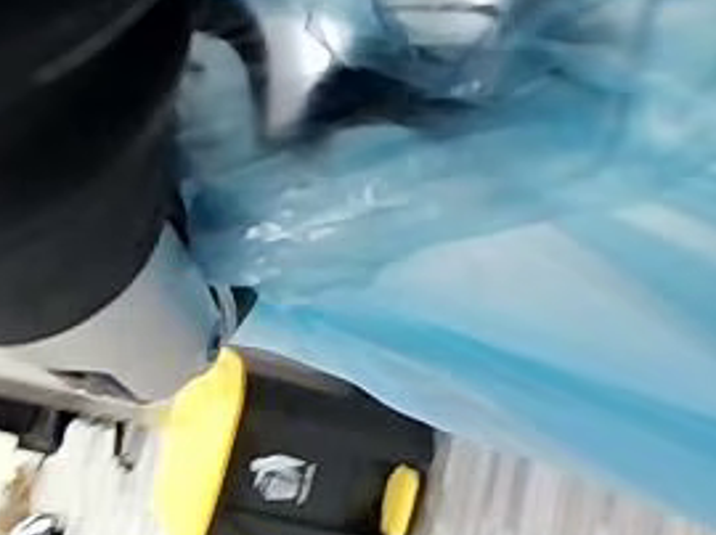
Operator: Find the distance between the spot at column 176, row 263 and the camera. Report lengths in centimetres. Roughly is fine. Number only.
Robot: 13
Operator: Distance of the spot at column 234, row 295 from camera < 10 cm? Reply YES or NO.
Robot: NO.
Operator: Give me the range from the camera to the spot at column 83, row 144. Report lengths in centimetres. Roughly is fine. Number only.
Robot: 8
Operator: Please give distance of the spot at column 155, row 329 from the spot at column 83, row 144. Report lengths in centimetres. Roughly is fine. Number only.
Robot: 6
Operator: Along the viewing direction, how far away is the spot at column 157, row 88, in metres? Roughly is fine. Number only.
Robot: 0.08
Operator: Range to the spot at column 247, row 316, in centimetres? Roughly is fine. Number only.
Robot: 15
